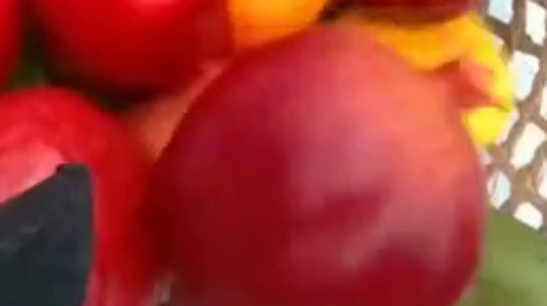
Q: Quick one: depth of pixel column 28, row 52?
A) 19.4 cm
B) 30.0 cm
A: A
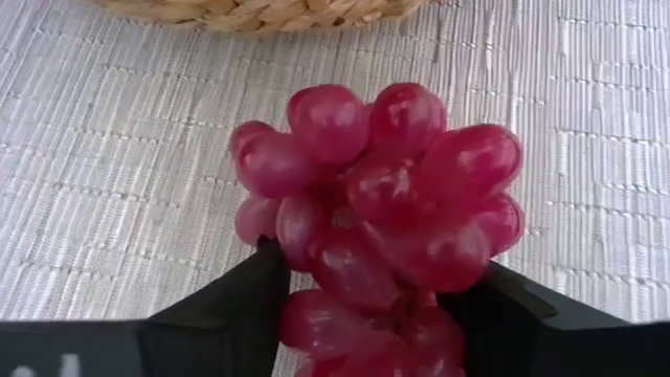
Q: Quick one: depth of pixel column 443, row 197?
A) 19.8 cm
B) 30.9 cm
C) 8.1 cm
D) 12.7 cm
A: C
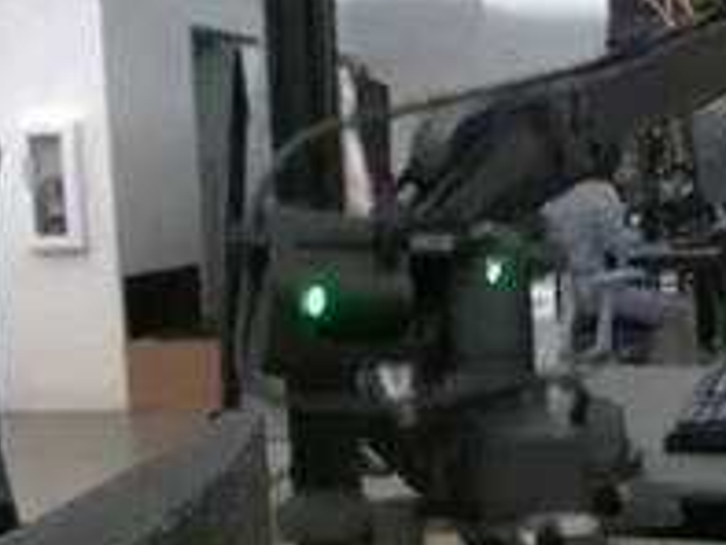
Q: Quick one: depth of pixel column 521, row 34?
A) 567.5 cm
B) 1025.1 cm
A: A
